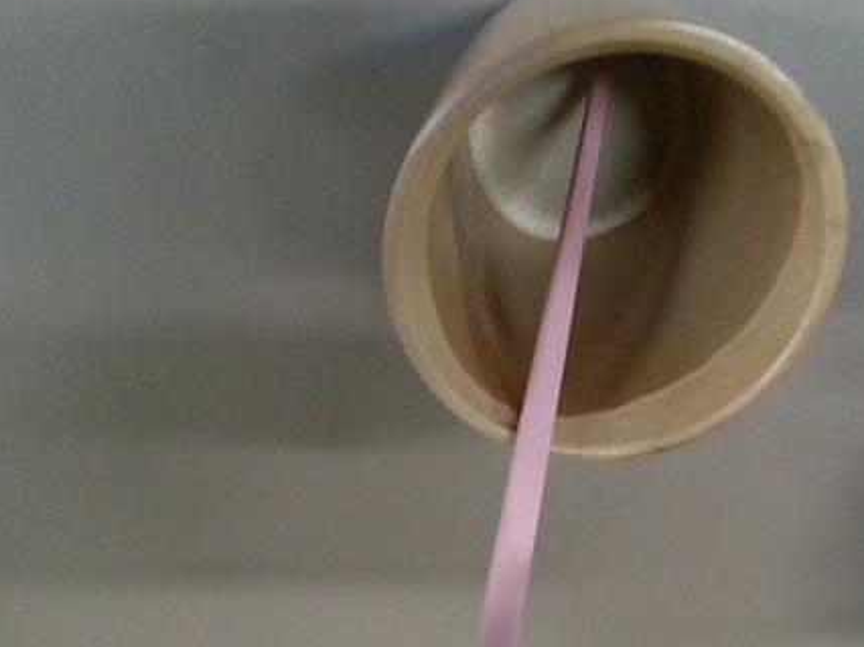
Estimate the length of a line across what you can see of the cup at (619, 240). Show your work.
Real size ≈ 7.7 cm
Opposite edges: (420, 131), (807, 344)
Apparent size = √((807 − 420)² + (344 − 131)²) = 442 px
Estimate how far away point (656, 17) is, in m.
0.121
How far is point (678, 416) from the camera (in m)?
0.157
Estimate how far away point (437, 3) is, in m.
0.223
